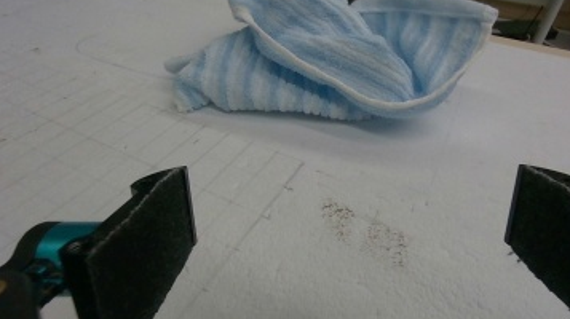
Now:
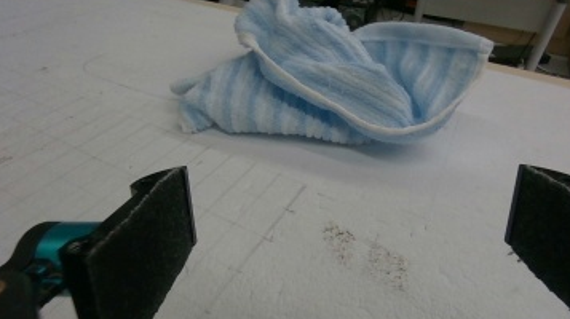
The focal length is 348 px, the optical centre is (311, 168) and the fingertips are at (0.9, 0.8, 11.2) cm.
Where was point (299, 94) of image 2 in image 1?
[296, 69]
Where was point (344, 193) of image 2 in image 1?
[343, 170]
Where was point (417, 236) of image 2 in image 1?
[418, 212]
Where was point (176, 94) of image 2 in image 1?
[170, 73]
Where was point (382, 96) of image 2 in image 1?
[381, 69]
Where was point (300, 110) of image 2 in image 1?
[298, 86]
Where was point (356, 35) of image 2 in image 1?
[355, 7]
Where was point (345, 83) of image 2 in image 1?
[343, 57]
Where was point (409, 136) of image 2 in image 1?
[410, 110]
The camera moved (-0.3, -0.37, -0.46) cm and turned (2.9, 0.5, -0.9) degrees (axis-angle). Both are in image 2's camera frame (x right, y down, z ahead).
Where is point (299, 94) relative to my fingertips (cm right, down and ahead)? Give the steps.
Match in image 1: (296, 69)
Lens distortion: small
Without the rotation = (296, 69) rotated by (-2.9, -0.5, 0.9) degrees = (295, 88)
Shift in y = 88 − 94 = -6 px, too small to triangulate
Depth ≈ 23.6 cm
Right of the camera = (x − centre x) × depth ÷ focal length = (299 − 311) × 23.6 ÷ 348 = -0.8 cm
Down from the camera = (y − centre y) × depth ÷ focal length = (94 − 168) × 23.6 ÷ 348 = -5.0 cm
From the fingertips = (right, down, depth) − fingertips = (-0.8, -5.0, 23.6) − (0.9, 0.8, 11.2) = (-1.7, -5.8, 12.4) cm
Between the fingers? no
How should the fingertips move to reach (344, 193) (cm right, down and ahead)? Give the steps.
Match in image 1: (343, 170)
Lens distortion: small
Without the rotation = (343, 170) rotated by (-2.9, -0.5, 0.9) degrees = (340, 188)
Shift in y = 188 − 193 = -5 px, too small to triangulate
Depth ≈ 21.7 cm
Right of the camera = (x − centre x) × depth ÷ focal length = (344 − 311) × 21.7 ÷ 348 = 2.1 cm
Down from the camera = (y − centre y) × depth ÷ focal length = (193 − 168) × 21.7 ÷ 348 = 1.6 cm
From the fingertips = (right, down, depth) − fingertips = (2.1, 1.6, 21.7) − (0.9, 0.8, 11.2) = (1.2, 0.8, 10.5) cm
Between the fingers? no
